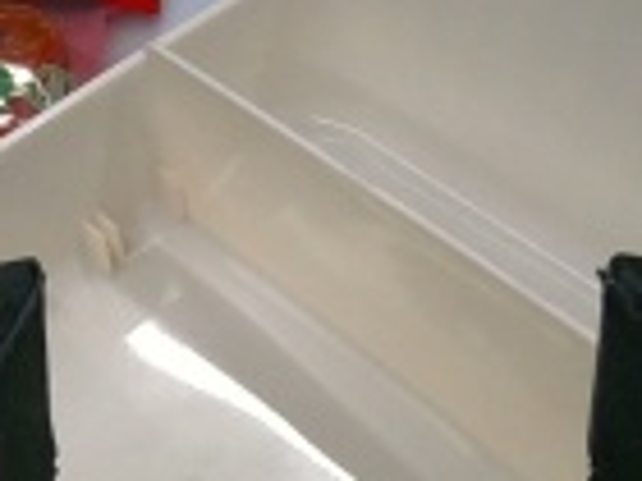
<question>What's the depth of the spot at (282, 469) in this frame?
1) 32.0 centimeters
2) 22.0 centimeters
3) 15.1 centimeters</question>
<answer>2</answer>
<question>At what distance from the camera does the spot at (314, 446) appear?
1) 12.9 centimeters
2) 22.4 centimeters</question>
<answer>2</answer>
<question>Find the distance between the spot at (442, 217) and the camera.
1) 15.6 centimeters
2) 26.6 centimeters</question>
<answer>2</answer>
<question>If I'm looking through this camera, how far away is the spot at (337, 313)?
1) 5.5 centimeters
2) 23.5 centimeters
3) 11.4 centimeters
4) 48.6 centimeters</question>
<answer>2</answer>
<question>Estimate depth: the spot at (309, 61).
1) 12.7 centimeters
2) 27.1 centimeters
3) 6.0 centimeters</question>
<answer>2</answer>
